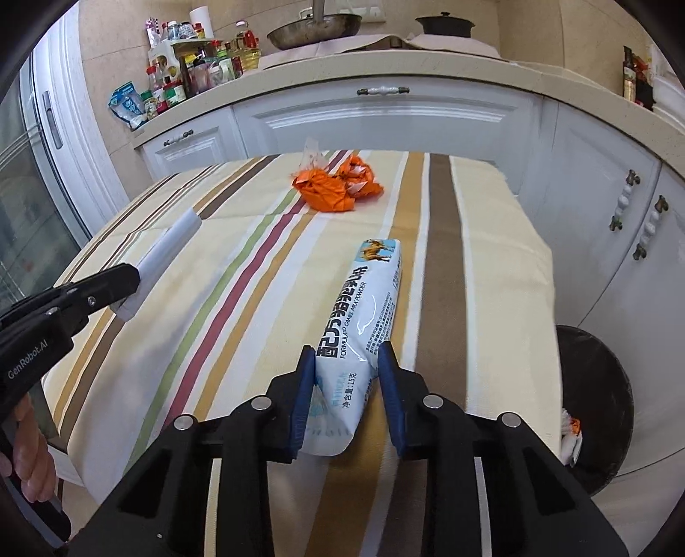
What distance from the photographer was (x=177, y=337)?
0.168 meters

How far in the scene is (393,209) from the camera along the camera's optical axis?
0.239 metres

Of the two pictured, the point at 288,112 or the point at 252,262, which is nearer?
the point at 252,262

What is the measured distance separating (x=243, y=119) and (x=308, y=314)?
65.1 cm

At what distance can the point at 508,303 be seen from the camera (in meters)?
0.149

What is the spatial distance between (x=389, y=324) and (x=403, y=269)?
5.9 centimetres

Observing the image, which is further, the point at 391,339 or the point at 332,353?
the point at 391,339

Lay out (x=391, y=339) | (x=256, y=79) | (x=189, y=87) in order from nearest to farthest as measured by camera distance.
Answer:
1. (x=391, y=339)
2. (x=256, y=79)
3. (x=189, y=87)

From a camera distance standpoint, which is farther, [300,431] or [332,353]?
[332,353]

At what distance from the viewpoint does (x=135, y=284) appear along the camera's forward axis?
0.120 metres

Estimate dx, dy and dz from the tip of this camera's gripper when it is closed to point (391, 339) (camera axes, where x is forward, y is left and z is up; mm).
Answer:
(18, -25, 7)

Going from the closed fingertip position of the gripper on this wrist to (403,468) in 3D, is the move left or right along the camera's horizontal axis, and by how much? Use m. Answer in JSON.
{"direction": "right", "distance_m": 0.025}

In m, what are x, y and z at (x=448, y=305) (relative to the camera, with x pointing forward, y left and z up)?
(0.157, -0.064, -0.011)

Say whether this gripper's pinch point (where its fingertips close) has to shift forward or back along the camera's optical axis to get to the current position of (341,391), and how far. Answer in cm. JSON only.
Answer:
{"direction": "back", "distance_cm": 2.3}

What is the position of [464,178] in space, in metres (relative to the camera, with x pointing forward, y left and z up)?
(0.277, -0.145, 0.134)

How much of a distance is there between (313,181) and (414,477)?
245 millimetres

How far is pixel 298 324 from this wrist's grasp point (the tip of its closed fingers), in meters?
0.048

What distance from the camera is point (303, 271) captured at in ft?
0.638

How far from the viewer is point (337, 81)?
0.465m

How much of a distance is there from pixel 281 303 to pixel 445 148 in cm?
60.2

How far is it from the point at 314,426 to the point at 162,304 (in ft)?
0.601

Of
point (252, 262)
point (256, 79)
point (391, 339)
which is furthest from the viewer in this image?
point (256, 79)

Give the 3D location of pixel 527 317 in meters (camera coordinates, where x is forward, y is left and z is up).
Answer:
(0.139, -0.117, -0.019)

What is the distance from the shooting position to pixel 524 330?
0.441 ft

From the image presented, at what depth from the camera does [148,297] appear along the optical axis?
205mm

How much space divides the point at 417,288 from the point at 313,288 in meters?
0.071

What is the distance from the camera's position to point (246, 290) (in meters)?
0.189
